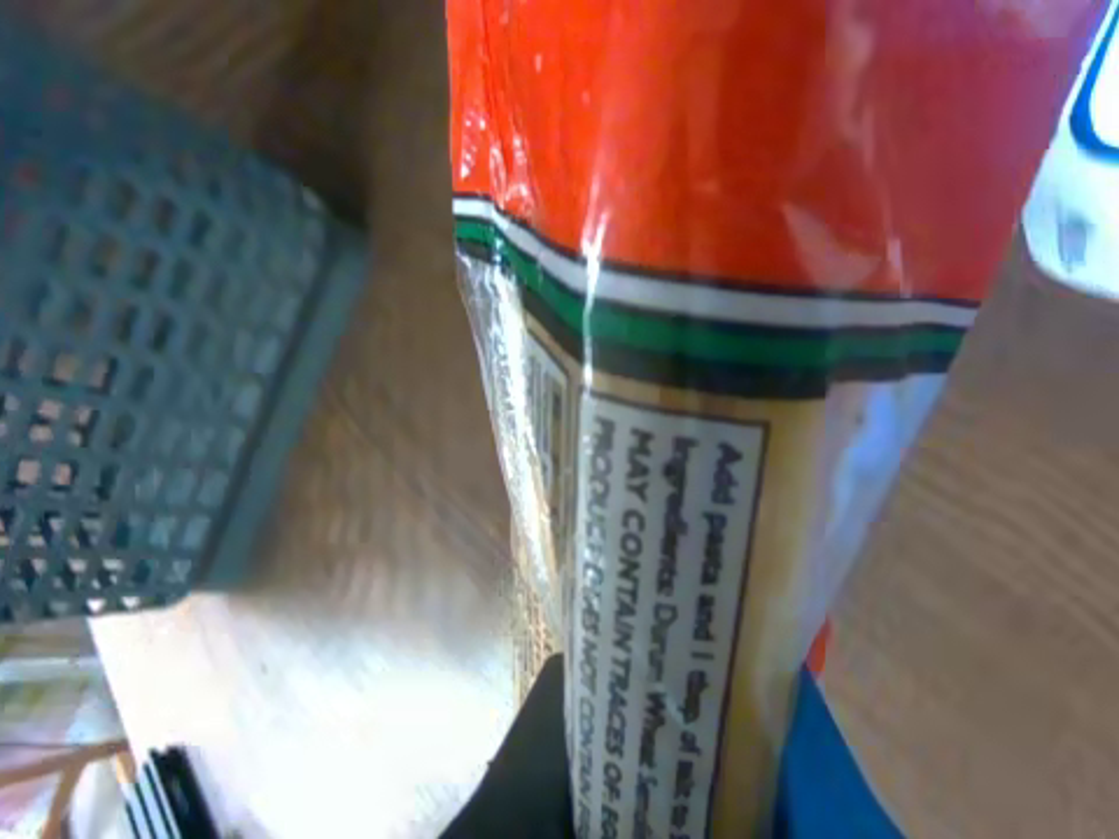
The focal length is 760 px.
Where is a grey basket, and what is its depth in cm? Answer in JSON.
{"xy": [145, 269], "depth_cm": 47.7}
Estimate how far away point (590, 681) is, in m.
0.07
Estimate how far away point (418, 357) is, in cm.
53.1
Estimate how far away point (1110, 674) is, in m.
0.26
